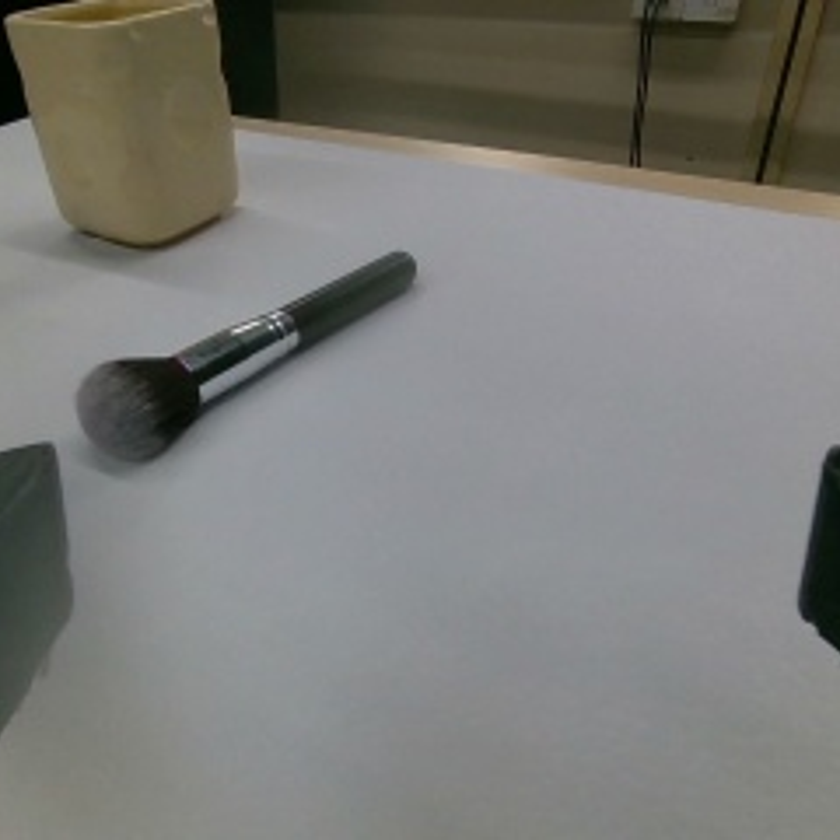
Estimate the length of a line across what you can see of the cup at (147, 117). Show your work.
Real size ≈ 9.9 cm
Opposite edges: (36, 135), (230, 105)
Apparent size = √((230 - 36)² + (135 - 105)²) = 196 px
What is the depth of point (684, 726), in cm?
16.6
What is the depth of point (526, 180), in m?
0.453
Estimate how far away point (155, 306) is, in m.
0.346
